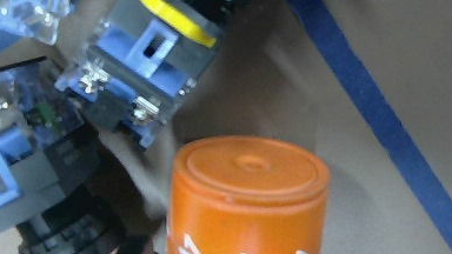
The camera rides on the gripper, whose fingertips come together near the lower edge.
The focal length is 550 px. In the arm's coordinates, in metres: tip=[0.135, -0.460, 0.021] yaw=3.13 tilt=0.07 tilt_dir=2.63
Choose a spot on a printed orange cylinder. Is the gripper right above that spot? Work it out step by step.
Printed orange cylinder: at (247, 235)
Going straight down, the gripper lands at: (316, 244)
Offset right in the picture ≈ -0.020 m
Offset up in the picture ≈ 0.015 m
Picture right, in the arm's axes = (cos(yaw), sin(yaw)) = (cos(3.13), sin(3.13)) = (-1.000, 0.012)
Picture up, in the arm's axes = (-sin(yaw), cos(yaw)) = (-0.012, -1.000)
Move = offset right × picture right + offset up × picture up = -0.020 × (-1.000, 0.012) + 0.015 × (-0.012, -1.000) = (0.020, -0.015) m
Goal = tip + move = (0.135, -0.460) + (0.020, -0.015) = (0.155, -0.475) m
Distance to move = √(0.020² + (-0.015)²) = 0.025 m
Lined up (within 0.02 m)? 0.025 ≥ 0.02, so no
